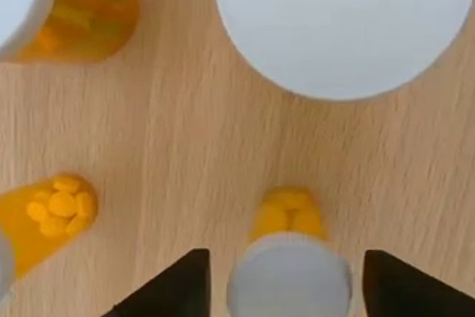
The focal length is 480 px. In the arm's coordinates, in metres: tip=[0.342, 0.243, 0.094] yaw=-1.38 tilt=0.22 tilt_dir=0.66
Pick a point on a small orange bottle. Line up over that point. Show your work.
Small orange bottle: at (291, 287)
Where the gripper would land: (286, 278)
Gap right in the picture ~ 0.001 m
Gap up in the picture ~ 0.001 m
Picture right, in the arm's axes = (cos(yaw), sin(yaw)) = (cos(-1.38), sin(-1.38)) = (0.190, -0.982)
Picture up, in the arm's axes = (-sin(yaw), cos(yaw)) = (0.982, 0.190)
Move = gap right * picture right + gap up * picture up = 0.001 * (0.190, -0.982) + 0.001 * (0.982, 0.190) = (0.001, -0.001) m
Target = tip + move = (0.342, 0.243) + (0.001, -0.001) = (0.343, 0.242) m
Length of the move = sqrt(0.001**2 + (-0.001)**2) = 0.001 m
Lined up before the move (within 0.02 m)? 0.001 < 0.02, so yes
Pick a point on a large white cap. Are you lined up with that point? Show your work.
Large white cap: at (347, 2)
Where the gripper would land: (286, 278)
Gap right in the picture ~ 0.011 m
Gap up in the picture ~ 0.057 m
Picture right, in the arm's axes = (cos(yaw), sin(yaw)) = (cos(-1.38), sin(-1.38)) = (0.190, -0.982)
Picture up, in the arm's axes = (-sin(yaw), cos(yaw)) = (0.982, 0.190)
Move = gap right * picture right + gap up * picture up = 0.011 * (0.190, -0.982) + 0.057 * (0.982, 0.190) = (0.058, 0.000) m
Target = tip + move = (0.342, 0.243) + (0.058, 0.000) = (0.400, 0.243) m
Length of the move = sqrt(0.058**2 + 0.000**2) = 0.058 m
Lined up (within 0.02 m)? 0.058 >= 0.02, so no
